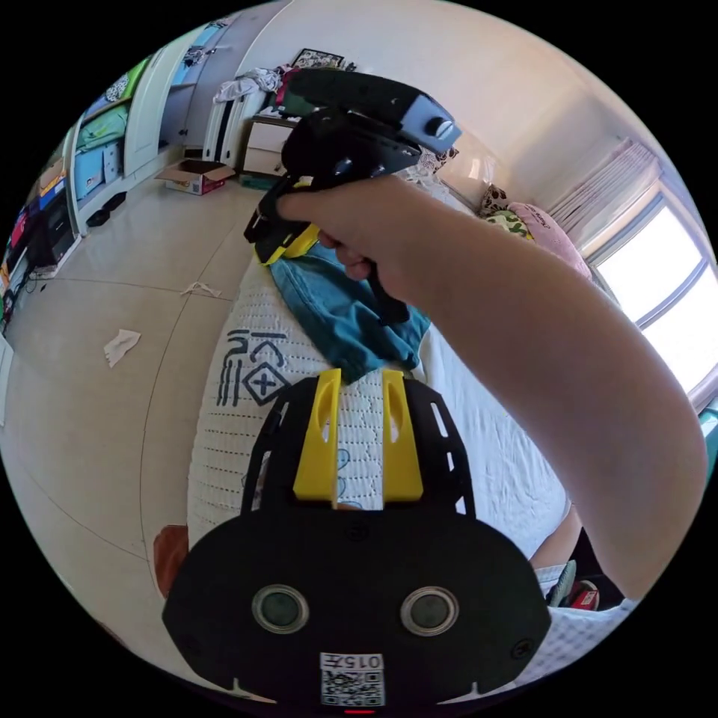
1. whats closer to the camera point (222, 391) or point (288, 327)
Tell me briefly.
Should be point (222, 391).
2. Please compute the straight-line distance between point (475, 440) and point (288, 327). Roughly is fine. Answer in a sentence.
They're about 30 cm apart.
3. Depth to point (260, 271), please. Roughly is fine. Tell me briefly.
25 cm from the camera.
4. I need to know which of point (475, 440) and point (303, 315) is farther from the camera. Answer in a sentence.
Point (475, 440) is the more distant one.
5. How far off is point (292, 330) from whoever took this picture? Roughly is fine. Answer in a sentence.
I'd estimate 22 cm.
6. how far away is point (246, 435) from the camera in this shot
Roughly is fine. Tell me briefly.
About 16 cm.
